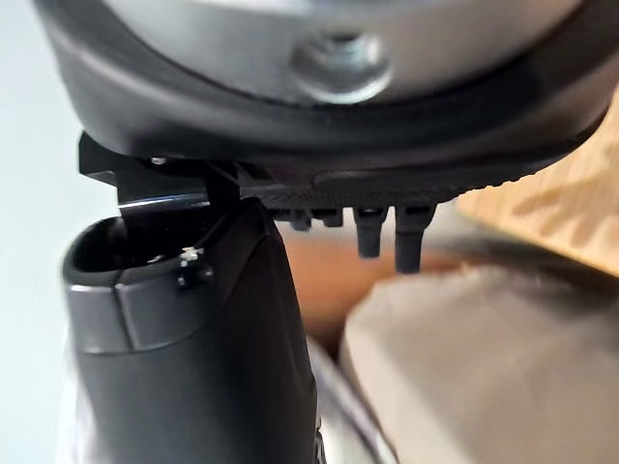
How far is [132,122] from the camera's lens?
5.2 centimetres

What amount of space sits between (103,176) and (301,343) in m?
0.068

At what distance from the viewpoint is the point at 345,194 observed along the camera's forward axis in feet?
0.270

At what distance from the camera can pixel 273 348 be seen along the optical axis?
7.1 centimetres

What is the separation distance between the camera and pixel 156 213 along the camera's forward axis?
6.1 centimetres

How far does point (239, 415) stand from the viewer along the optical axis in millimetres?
61

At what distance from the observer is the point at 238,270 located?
0.061 m

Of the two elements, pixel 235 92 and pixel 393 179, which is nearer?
pixel 235 92

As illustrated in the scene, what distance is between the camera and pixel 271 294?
7.3 centimetres

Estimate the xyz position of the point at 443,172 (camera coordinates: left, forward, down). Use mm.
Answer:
(-28, 64, -14)

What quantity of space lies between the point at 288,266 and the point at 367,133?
4.9 cm

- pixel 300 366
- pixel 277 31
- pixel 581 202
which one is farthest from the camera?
pixel 581 202

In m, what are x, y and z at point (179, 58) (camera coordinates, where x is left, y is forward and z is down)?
(0.021, 0.045, -0.027)

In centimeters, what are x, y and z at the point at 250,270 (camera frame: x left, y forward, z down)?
(1.4, 6.5, 0.8)

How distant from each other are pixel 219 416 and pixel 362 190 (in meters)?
0.061

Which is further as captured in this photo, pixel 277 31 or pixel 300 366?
pixel 300 366

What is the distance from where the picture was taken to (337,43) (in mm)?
43

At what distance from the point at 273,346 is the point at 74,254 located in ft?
0.151

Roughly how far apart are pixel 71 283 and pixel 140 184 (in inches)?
0.90

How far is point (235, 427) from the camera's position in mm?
60

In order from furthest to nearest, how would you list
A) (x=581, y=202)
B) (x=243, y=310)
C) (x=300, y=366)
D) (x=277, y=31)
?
(x=581, y=202)
(x=300, y=366)
(x=243, y=310)
(x=277, y=31)

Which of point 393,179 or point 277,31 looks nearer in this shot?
point 277,31

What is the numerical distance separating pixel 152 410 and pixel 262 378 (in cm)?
2.2
